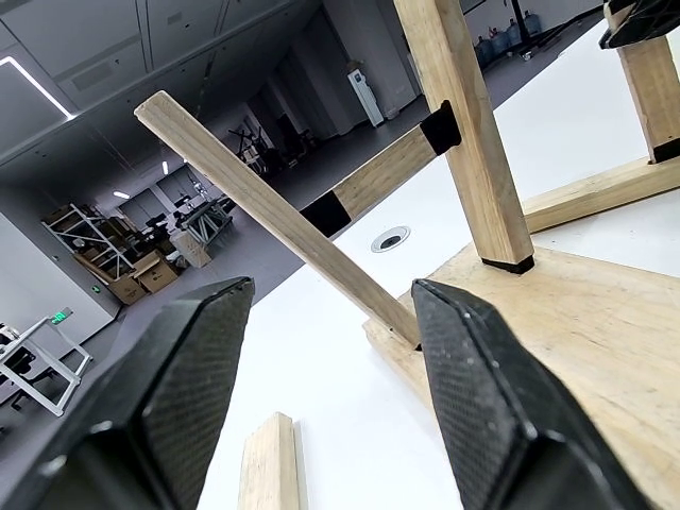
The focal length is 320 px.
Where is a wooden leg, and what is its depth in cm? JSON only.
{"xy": [159, 114], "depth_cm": 16.2}
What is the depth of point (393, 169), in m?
0.208
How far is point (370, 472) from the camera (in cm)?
19.6
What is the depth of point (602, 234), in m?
0.249
